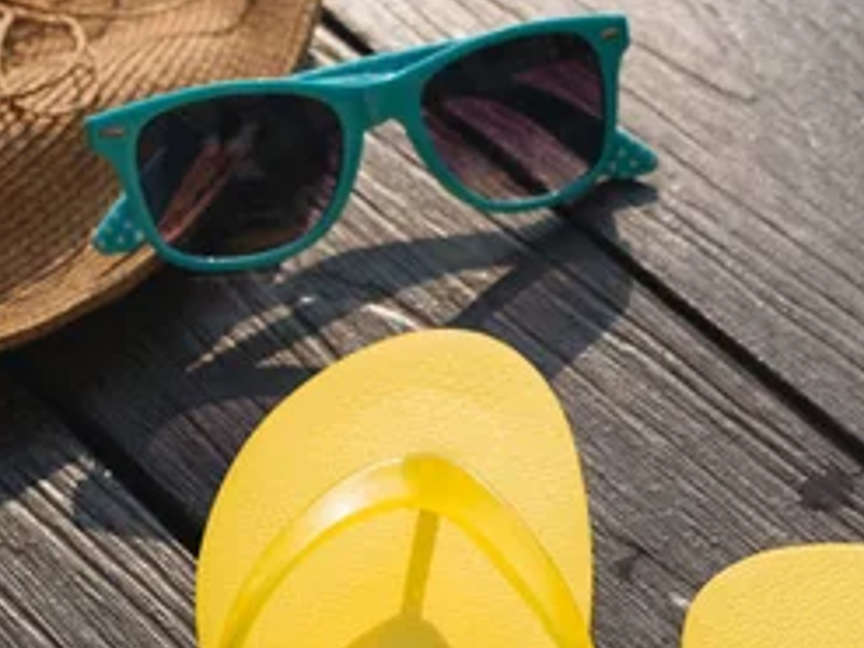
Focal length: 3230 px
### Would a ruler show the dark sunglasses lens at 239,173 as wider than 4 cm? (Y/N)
Y

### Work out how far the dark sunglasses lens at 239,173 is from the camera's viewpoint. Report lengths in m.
roughly 0.858 m

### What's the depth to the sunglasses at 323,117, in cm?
roughly 87.1 cm

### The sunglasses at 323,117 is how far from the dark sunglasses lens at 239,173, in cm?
roughly 3.0 cm

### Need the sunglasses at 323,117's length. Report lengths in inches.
roughly 5.6 in

